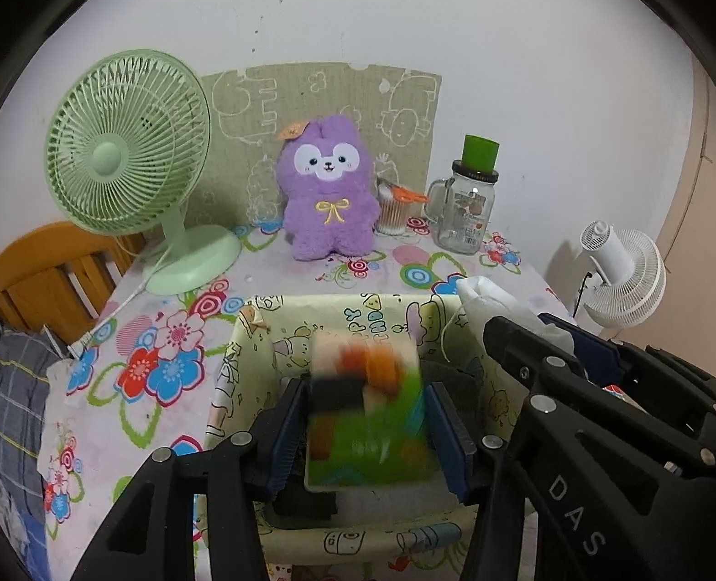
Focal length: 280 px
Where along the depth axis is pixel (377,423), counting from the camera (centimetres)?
approx. 9.4cm

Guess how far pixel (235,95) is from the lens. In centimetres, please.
approx. 33.1cm

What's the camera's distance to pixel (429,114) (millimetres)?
approx. 402mm

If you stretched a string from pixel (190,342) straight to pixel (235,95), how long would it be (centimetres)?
approx. 37.1cm

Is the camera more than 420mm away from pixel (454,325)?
no

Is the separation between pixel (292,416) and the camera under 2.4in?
no

